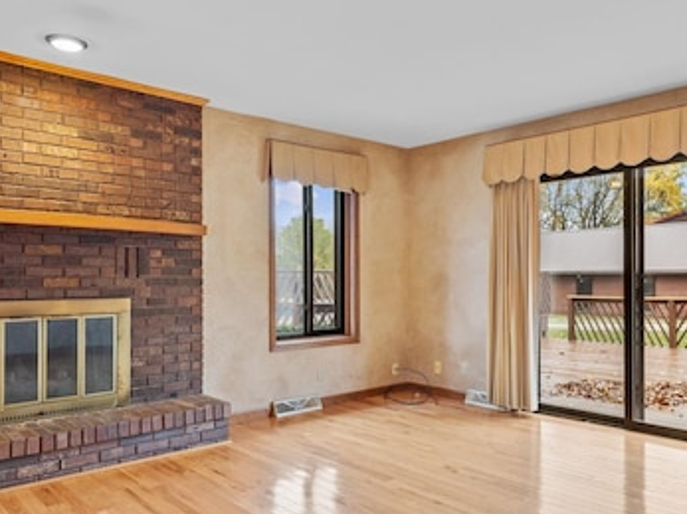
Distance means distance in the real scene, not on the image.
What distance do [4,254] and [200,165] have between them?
4.81 feet

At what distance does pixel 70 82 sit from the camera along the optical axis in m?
3.95

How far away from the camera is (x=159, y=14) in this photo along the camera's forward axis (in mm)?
3065

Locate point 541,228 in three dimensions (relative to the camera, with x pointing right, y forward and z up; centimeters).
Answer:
(168, 492, 24)

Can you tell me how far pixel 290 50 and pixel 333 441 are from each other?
2591mm

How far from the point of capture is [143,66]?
151 inches

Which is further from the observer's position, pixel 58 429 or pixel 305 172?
pixel 305 172

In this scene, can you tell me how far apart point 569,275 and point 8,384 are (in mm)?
4076

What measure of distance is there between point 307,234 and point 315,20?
8.17 ft

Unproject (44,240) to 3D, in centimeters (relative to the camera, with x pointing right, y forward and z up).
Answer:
(-187, 383, 10)

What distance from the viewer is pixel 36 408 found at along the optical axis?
12.3 feet

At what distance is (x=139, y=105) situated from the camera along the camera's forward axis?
4.25 meters

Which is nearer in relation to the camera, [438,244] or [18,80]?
[18,80]

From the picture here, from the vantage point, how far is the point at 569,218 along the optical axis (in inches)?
187

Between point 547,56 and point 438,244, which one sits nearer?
point 547,56

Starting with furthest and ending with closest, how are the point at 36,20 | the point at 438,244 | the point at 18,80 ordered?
the point at 438,244 > the point at 18,80 > the point at 36,20

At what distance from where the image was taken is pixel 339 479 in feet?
11.0

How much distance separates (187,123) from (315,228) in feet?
4.88

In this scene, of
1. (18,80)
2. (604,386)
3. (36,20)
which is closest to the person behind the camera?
(36,20)

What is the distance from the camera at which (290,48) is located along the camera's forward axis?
3439 millimetres

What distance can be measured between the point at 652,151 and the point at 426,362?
281 centimetres

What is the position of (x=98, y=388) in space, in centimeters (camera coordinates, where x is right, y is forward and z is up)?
(-162, 399, -88)

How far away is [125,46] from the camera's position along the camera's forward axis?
350 cm
